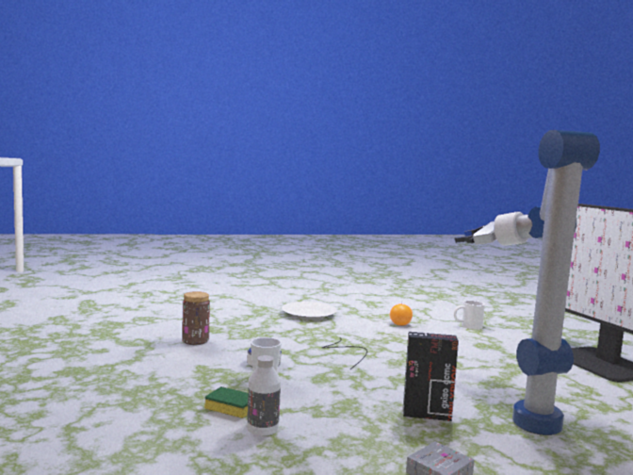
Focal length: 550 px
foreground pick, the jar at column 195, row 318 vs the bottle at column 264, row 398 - the bottle
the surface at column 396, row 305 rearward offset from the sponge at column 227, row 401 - 0.66 m
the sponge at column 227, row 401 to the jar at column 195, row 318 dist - 0.42 m
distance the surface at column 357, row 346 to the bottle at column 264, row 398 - 0.56 m
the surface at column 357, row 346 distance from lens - 1.51 m
